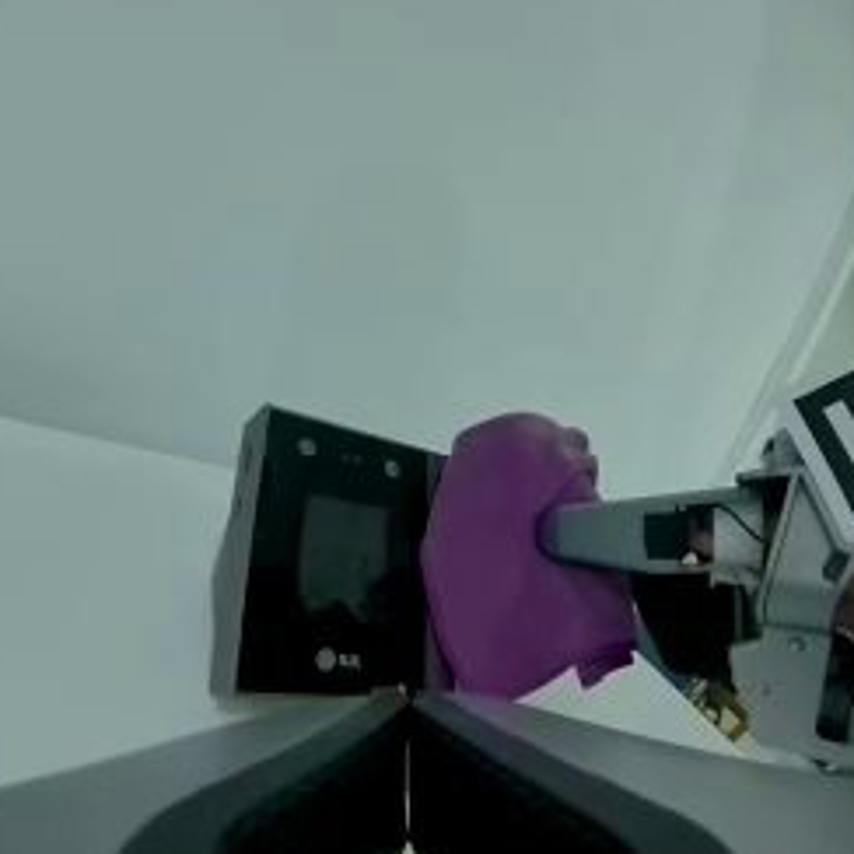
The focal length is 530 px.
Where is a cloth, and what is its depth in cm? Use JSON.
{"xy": [516, 614], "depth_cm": 25.3}
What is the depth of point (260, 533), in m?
0.217
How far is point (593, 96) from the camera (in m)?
0.566
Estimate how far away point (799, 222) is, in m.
1.013
